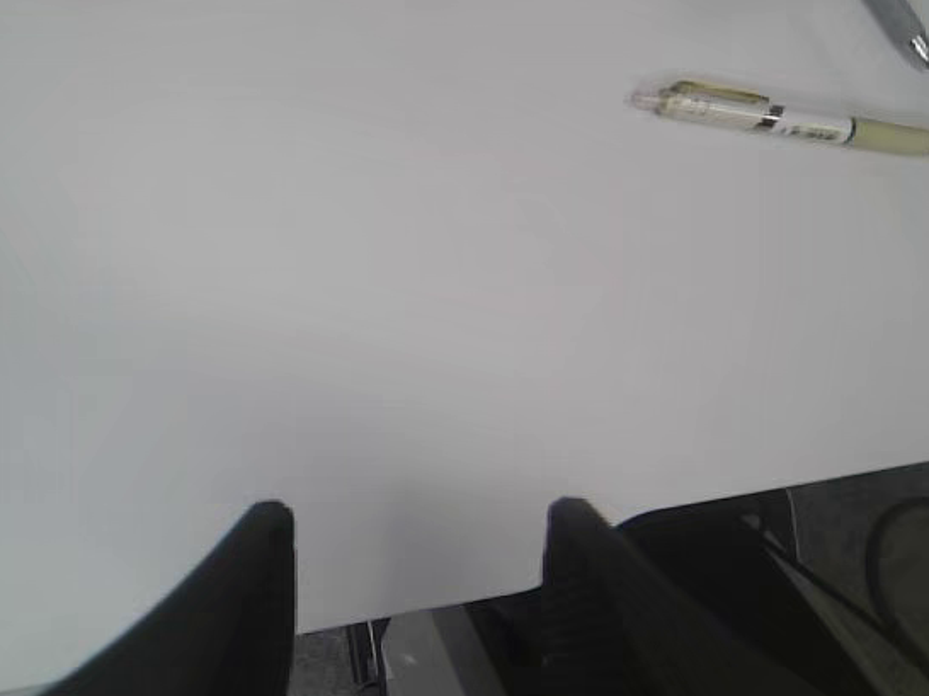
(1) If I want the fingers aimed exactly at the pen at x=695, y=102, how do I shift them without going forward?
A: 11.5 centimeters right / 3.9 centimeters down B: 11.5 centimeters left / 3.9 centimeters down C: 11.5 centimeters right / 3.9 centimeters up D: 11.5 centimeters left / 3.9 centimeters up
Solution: C
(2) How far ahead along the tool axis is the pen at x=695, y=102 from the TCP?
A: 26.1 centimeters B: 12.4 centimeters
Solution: A
